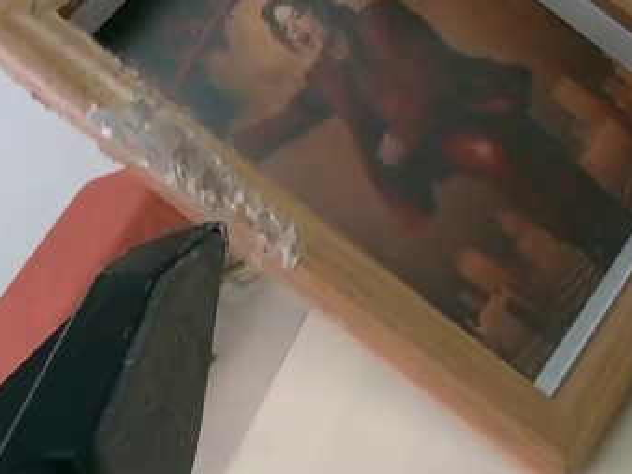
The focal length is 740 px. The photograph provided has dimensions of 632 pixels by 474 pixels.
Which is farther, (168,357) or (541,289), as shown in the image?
(541,289)

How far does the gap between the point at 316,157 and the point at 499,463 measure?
9.2cm

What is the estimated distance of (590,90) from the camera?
203mm

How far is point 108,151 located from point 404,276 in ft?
0.252

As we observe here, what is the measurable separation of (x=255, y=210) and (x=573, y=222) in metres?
0.085

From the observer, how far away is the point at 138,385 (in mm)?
72

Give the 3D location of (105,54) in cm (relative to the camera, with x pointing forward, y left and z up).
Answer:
(18.3, 5.1, 4.5)

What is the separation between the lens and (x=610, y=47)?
0.670 feet

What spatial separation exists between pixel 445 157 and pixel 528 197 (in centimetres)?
2.5

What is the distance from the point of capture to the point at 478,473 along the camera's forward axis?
0.628ft

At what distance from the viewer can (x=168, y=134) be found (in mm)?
177

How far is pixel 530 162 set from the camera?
0.631 ft

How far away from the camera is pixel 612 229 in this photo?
0.632 ft

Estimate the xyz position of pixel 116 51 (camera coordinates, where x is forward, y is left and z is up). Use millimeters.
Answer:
(190, 51, 48)

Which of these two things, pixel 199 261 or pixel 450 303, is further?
pixel 450 303

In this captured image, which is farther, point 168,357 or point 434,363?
point 434,363

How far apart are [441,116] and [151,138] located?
0.241ft

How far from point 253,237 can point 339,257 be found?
0.068 ft

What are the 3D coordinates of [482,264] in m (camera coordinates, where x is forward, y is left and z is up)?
(0.182, -0.042, -0.007)

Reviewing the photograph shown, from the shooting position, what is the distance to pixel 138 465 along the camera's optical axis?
71mm

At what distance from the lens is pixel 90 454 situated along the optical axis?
0.063m
